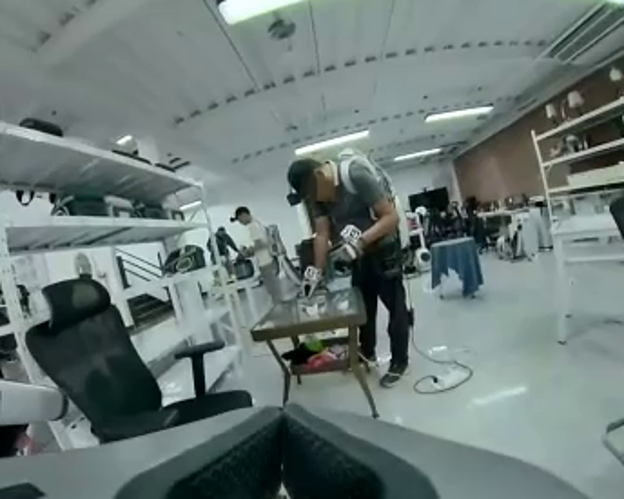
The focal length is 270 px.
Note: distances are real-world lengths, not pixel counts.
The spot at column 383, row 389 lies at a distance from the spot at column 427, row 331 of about 98 cm.
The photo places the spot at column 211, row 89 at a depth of 272 cm.
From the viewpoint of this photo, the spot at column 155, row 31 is 163 cm away.
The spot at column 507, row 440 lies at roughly 99 cm from the camera.
